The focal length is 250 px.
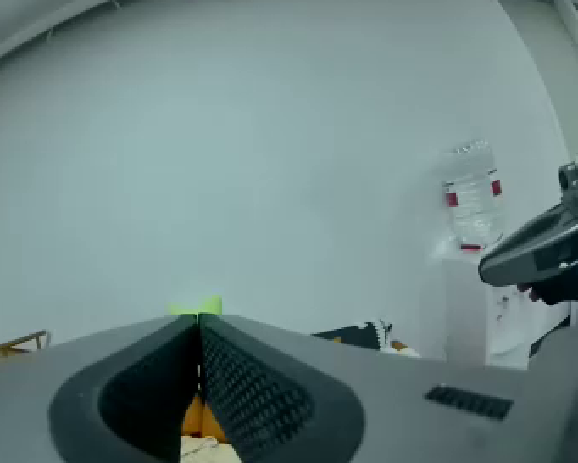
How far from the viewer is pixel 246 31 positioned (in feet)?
3.918

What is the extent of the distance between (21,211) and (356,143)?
2094 millimetres

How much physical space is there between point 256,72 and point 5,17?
2.009 meters

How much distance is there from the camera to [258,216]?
1.267 meters

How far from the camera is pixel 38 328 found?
3.661 feet

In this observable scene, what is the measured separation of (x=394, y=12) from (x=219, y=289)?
76.79 inches

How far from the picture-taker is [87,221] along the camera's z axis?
3.726 feet

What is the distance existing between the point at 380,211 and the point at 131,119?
4.687 feet

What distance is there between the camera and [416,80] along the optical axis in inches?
53.53

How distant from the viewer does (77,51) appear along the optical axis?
102.7 cm

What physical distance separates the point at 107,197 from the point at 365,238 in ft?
4.540

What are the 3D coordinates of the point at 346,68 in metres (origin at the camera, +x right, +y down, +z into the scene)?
(0.368, -0.868, 1.295)

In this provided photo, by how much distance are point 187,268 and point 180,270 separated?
3.8 centimetres

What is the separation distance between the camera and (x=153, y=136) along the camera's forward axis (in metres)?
1.166

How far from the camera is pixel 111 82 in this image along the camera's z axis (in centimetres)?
109.5

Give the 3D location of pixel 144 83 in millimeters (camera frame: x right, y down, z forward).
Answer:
(-773, -844, 1134)

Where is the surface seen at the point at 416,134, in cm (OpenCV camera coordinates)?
(71.5, -49.3, 136.5)

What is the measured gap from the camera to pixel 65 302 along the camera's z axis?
114.3 centimetres
